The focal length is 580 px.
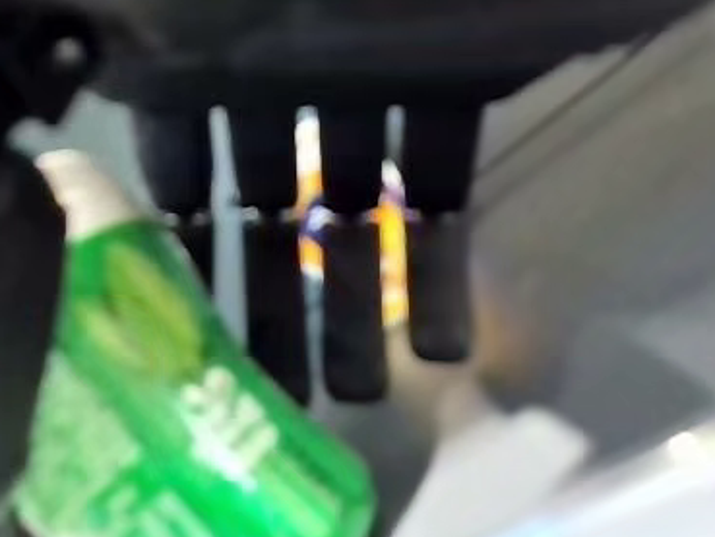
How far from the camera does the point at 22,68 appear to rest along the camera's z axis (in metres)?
0.060

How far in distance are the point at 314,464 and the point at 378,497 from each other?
30 mm

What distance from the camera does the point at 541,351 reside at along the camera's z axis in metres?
0.128

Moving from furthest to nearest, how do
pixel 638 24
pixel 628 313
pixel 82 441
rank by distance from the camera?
pixel 628 313 > pixel 82 441 > pixel 638 24

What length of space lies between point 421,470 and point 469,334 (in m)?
0.032

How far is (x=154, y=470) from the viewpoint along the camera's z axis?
3.68 inches

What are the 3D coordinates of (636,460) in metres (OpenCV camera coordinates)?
(0.044, 0.030, 0.098)

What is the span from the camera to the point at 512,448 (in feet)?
0.376

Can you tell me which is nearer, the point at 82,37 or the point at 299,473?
the point at 82,37

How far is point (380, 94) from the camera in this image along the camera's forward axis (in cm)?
7.9

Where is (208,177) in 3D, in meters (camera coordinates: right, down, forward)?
(-0.032, -0.020, 0.123)

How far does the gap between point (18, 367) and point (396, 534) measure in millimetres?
82

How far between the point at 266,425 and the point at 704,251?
0.291 ft

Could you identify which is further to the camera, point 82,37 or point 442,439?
point 442,439

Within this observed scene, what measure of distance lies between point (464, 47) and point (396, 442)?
98 millimetres

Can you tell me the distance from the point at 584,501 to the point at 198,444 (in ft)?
0.205

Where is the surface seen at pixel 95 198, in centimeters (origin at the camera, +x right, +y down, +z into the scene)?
(-4.6, -1.2, 9.9)

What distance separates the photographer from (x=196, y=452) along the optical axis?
0.310 feet

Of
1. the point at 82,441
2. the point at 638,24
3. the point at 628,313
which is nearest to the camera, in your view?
the point at 638,24

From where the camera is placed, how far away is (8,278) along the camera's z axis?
6.0 cm

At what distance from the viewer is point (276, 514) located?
97mm

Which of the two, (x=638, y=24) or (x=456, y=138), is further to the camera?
(x=456, y=138)

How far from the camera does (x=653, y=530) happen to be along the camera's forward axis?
9.1 cm
